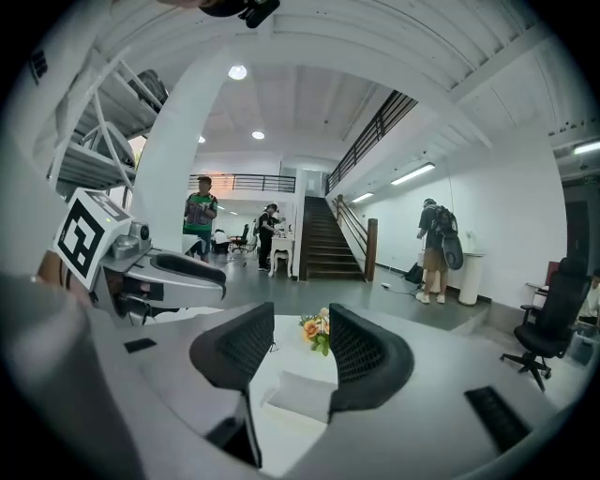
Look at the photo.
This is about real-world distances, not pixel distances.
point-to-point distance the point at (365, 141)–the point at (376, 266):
12ft.
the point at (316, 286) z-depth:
7ft.
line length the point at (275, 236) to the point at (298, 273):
3ft.
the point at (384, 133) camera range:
7ft.
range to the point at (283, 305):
5ft.
